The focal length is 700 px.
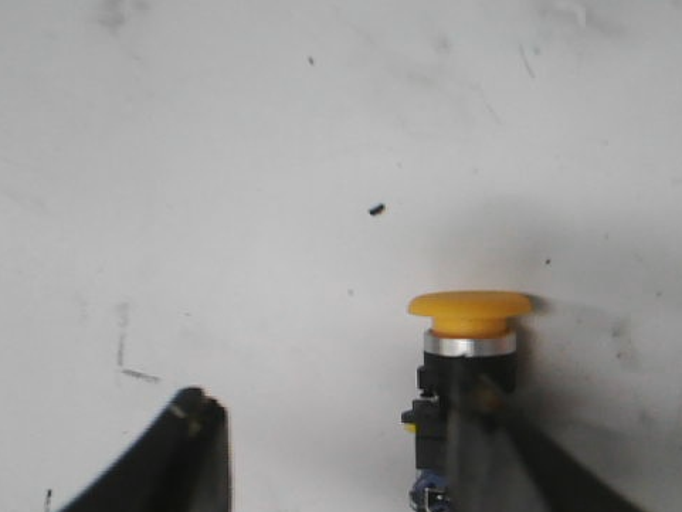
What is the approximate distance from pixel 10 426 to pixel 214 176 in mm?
139

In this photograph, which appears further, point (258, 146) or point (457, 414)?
point (258, 146)

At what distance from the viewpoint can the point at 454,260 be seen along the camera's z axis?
9.49 inches

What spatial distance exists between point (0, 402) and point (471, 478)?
0.25 m

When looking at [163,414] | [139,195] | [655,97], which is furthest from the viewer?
[139,195]

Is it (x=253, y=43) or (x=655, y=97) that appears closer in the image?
(x=655, y=97)

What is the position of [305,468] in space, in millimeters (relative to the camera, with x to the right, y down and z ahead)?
(-13, 77, 255)

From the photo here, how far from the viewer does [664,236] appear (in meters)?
0.22

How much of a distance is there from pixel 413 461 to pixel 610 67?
146 millimetres

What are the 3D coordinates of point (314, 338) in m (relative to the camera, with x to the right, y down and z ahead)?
(-0.010, 0.030, 0.255)

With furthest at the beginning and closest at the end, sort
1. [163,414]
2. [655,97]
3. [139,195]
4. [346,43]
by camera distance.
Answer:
[139,195]
[346,43]
[655,97]
[163,414]

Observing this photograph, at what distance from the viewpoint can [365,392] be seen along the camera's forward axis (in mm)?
249

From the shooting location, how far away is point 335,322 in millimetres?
252

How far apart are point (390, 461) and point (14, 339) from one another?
0.542 feet

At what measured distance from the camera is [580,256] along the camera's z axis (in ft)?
0.75

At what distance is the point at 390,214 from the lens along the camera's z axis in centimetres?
24.7

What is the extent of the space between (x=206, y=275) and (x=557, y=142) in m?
0.14

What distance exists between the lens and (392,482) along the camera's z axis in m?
0.25

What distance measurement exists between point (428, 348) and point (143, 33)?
16.6 cm

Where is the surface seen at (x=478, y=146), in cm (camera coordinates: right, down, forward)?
(4.7, -3.7, 23.8)

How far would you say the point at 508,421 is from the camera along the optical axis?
0.316 ft

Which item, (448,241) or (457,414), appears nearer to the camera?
(457,414)

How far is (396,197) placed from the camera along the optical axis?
0.808 ft
